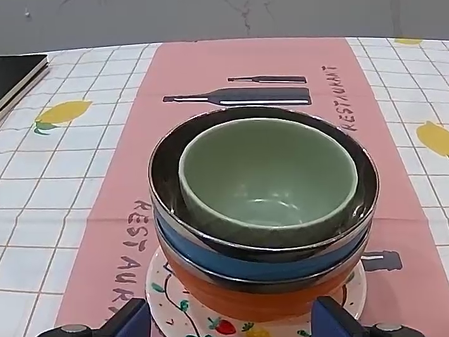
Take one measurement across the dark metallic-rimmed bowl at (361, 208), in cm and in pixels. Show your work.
Physical size: about 12.0 cm
Edge pixels: (149, 179), (377, 189)
Size in pixels = sqrt((377 - 149)^2 + (189 - 179)^2) = 228 px
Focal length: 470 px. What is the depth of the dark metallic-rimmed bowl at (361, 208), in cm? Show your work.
Distance from the camera = focal length * physical size / size in pixels = 470 * 12.0 / 228 = 24.7 cm
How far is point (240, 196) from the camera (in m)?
0.278
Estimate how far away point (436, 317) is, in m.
0.305
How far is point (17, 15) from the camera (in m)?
1.576
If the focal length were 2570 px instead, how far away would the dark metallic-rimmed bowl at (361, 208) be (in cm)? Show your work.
Distance from the camera = focal length * physical size / size in pixels = 2570 * 12.0 / 228 = 135.3 cm
